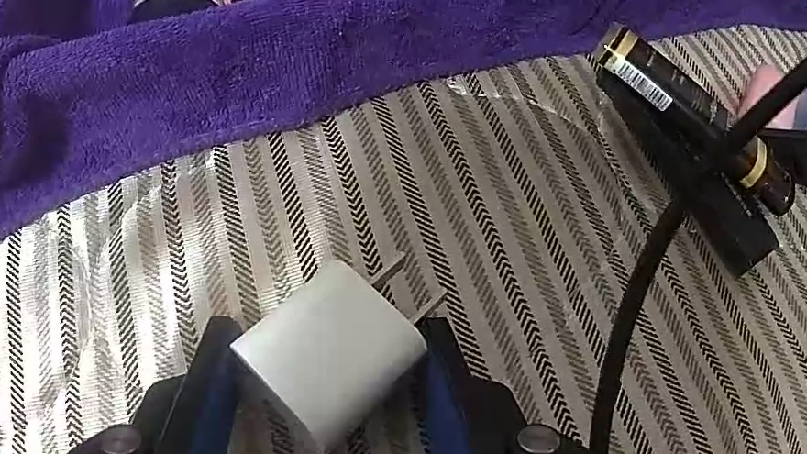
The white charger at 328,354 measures 2.9 centimeters across.
